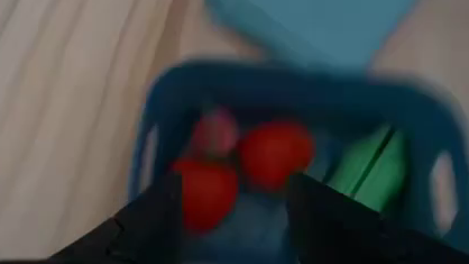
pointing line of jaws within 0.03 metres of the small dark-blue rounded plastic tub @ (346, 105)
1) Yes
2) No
2
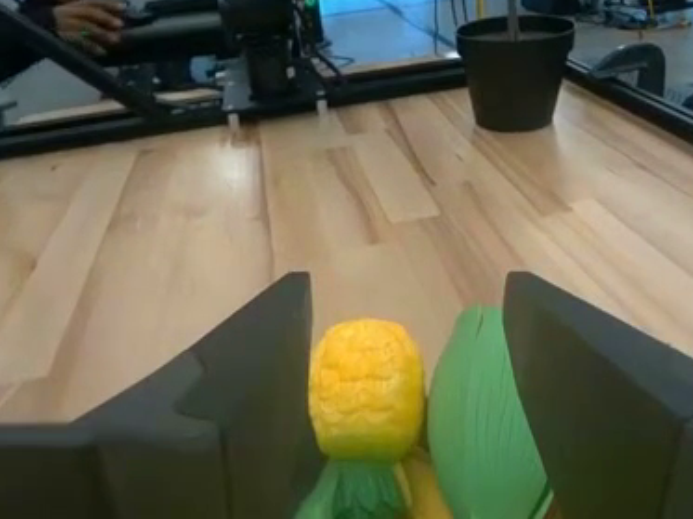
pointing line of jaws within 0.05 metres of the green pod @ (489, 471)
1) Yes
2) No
2
